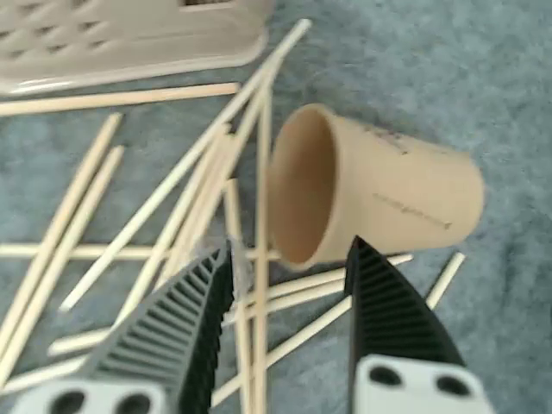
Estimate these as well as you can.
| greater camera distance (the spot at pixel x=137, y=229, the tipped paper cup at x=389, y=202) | The spot at pixel x=137, y=229 |
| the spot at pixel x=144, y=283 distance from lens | 18.9 cm |
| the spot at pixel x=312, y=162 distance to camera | 21.1 cm |
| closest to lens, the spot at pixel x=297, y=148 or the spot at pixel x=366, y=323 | The spot at pixel x=366, y=323 |
